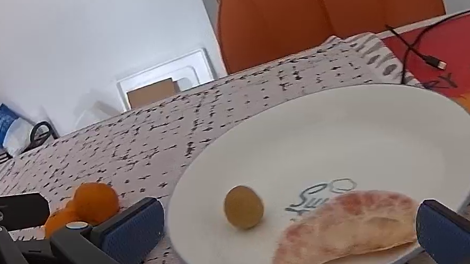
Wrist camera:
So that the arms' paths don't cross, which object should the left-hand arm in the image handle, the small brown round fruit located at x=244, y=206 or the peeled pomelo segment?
the small brown round fruit

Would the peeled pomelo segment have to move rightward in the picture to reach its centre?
no

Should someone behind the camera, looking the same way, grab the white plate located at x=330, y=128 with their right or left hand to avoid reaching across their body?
right

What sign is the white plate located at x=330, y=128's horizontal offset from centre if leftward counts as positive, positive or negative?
negative

